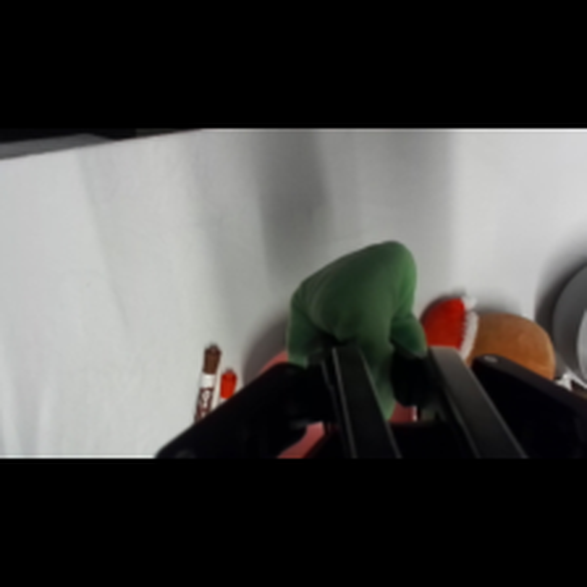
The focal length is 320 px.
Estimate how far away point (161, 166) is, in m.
0.315
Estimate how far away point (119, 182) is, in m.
0.316
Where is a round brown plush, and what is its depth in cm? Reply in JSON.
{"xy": [517, 339], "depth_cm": 30.6}
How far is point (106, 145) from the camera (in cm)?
30.9
